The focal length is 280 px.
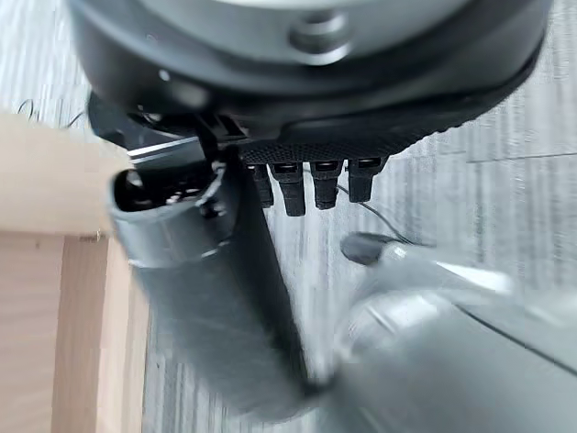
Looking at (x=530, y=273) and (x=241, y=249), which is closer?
(x=241, y=249)

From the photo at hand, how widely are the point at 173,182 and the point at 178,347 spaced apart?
4.4 cm

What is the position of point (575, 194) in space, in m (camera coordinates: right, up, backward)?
(0.495, 0.037, -0.474)

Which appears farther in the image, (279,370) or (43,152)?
(43,152)

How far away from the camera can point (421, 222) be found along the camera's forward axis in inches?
22.20

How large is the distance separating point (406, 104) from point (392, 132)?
11 mm

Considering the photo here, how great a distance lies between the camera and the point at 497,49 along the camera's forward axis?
0.05m

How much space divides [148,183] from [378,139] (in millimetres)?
55

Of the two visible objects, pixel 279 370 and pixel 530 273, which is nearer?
pixel 279 370

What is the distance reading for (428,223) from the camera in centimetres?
55.8

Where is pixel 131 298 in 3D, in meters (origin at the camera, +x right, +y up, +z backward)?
(-0.443, -0.232, -0.777)

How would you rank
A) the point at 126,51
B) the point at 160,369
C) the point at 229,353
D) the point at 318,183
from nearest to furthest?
the point at 126,51 < the point at 229,353 < the point at 318,183 < the point at 160,369

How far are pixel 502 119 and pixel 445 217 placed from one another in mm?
213

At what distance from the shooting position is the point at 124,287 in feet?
2.57

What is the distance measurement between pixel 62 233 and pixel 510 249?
36.30 inches

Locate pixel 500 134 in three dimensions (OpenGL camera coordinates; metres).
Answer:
(0.404, 0.156, -0.534)

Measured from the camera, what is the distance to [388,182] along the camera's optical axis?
1.979 feet

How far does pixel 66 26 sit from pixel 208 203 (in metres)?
1.61

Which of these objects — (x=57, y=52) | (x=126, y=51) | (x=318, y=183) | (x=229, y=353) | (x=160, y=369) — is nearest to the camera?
(x=126, y=51)

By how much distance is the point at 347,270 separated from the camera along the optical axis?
61.3 cm

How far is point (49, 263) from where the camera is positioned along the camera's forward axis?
0.83 meters

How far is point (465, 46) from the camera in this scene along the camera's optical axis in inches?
1.84

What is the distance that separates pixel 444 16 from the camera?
0.04 meters
